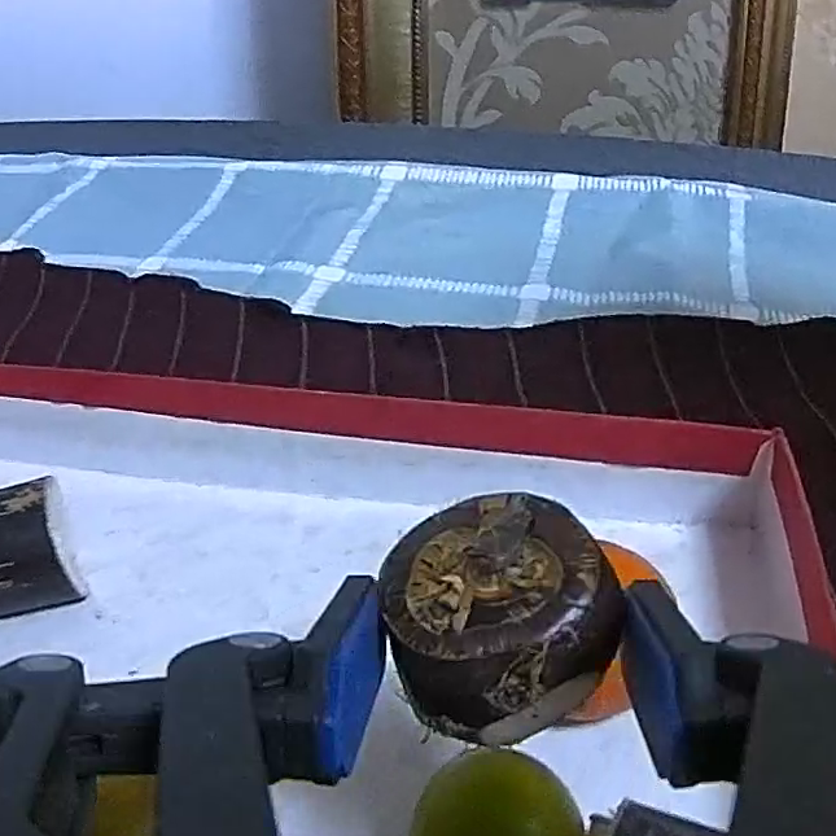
If x-coordinates increased from the right edge toward the left edge, would the green fruit at <494, 805> have a higher x-coordinate than the yellowish fruit at <125, 824>? no
Is the green fruit at <494, 805>'s pixel column index in the image lower than the yellowish fruit at <125, 824>'s? no
